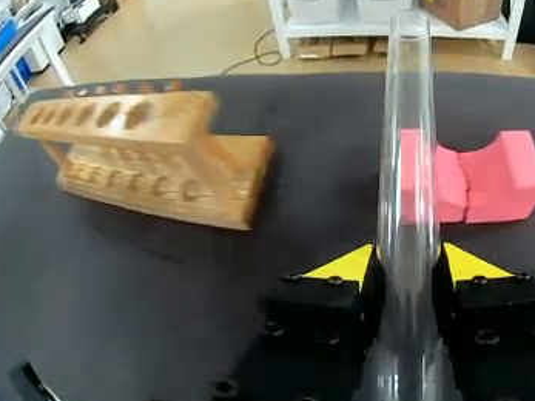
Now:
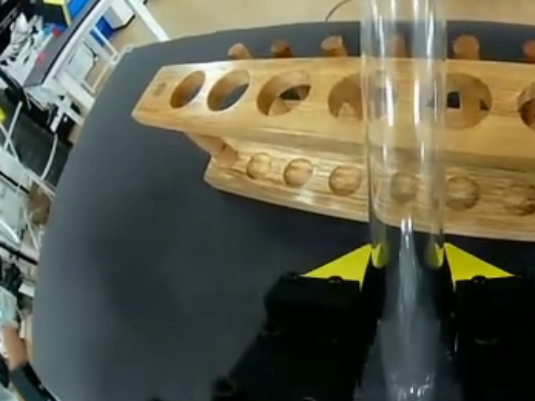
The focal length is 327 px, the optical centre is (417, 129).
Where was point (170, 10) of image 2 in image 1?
[82, 60]
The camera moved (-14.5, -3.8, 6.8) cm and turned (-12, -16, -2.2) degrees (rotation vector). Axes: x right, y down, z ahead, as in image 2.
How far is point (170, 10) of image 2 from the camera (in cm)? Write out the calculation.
Same point in image 1: (82, 60)
Lens distortion: too large to triangulate
Depth by eye ≈ 208.3 cm
